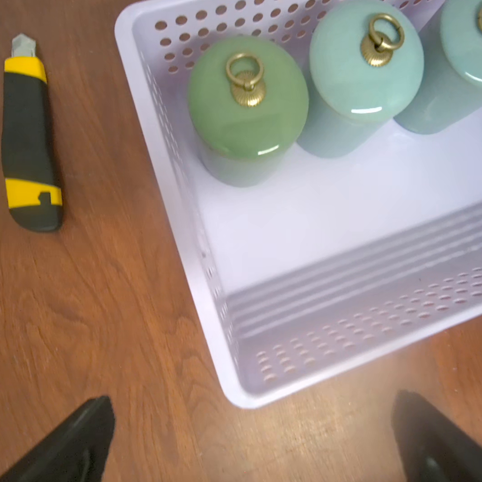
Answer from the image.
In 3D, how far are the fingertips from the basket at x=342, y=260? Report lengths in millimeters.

About 204 mm straight-line.

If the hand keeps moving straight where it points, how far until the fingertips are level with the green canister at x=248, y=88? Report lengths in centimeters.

It's 14.0 cm.

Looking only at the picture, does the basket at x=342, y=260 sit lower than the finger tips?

Nope.

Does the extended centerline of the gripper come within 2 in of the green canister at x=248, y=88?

Nope.

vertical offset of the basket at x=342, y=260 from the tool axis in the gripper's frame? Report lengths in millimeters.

Shift 62 mm down.

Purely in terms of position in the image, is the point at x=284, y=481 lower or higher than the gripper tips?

The point at x=284, y=481 is lower in the image.

